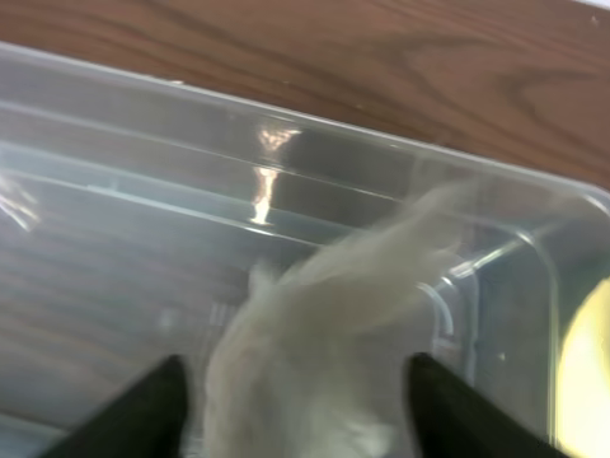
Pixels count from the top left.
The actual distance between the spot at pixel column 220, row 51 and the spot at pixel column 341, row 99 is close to 8.8cm.
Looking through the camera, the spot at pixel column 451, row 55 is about 29.2cm away.
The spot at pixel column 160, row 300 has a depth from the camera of 21.1cm.
